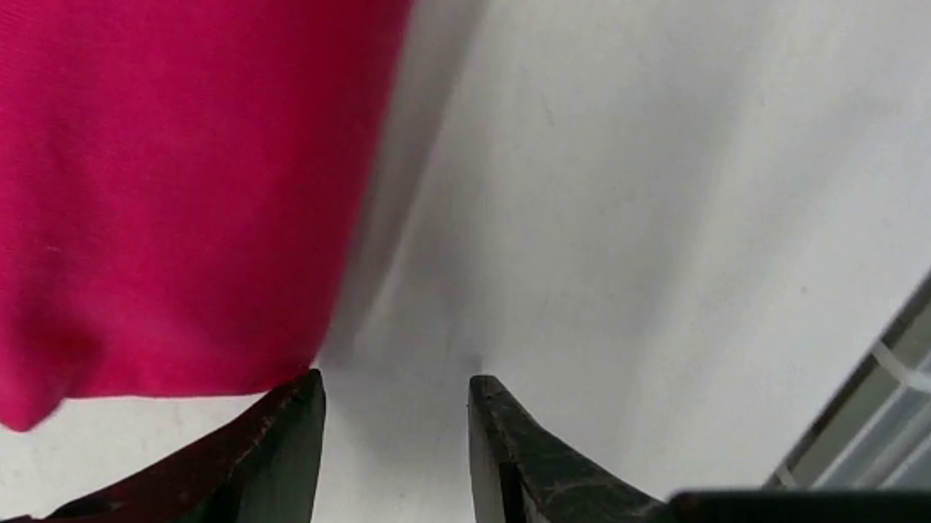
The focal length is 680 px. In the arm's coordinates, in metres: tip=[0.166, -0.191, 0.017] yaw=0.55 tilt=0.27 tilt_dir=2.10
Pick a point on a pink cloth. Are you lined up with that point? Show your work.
Pink cloth: at (134, 84)
Going straight down, the gripper lands at: (394, 366)
Gap right in the picture ≈ -0.034 m
Gap up in the picture ≈ 0.073 m
Picture right, in the arm's axes = (cos(yaw), sin(yaw)) = (cos(0.55), sin(0.55)) = (0.853, 0.523)
Picture up, in the arm's axes = (-sin(yaw), cos(yaw)) = (-0.523, 0.853)
Move = gap right × picture right + gap up × picture up = -0.034 × (0.853, 0.523) + 0.073 × (-0.523, 0.853) = (-0.067, 0.044) m
New position = tip + move = (0.166, -0.191) + (-0.067, 0.044) = (0.099, -0.147) m
Length of the move = √((-0.067)² + 0.044²) = 0.080 m
Lined up (within 0.02 m)? 0.080 ≥ 0.02, so no
